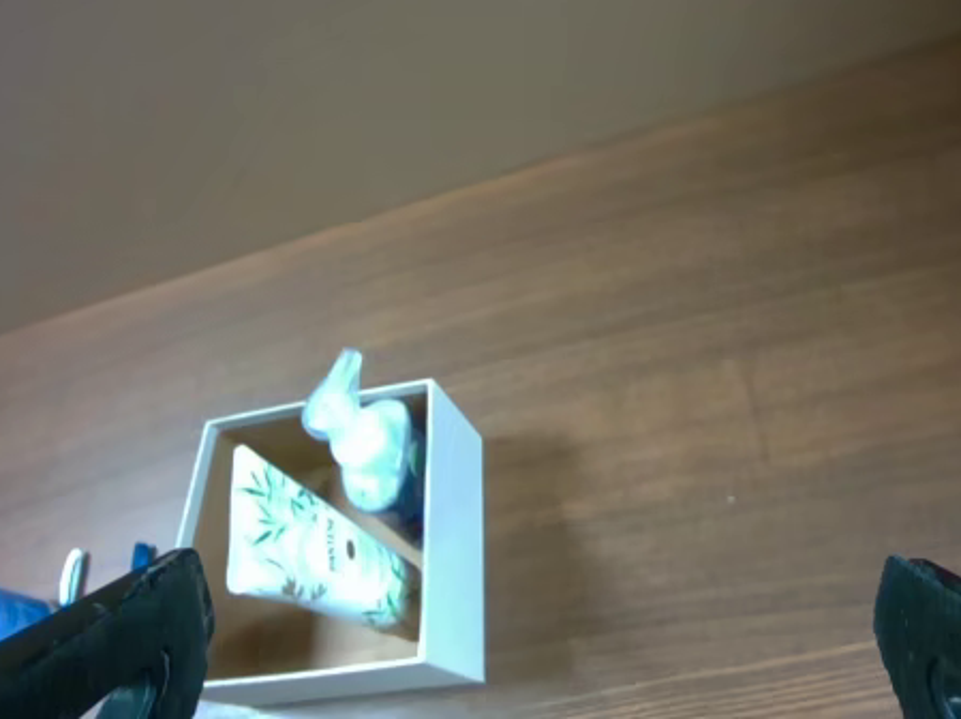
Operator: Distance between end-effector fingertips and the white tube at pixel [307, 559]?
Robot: 0.322 metres
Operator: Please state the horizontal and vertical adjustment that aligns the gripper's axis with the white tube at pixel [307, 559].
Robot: left: 0.138 metres and down: 0.196 metres
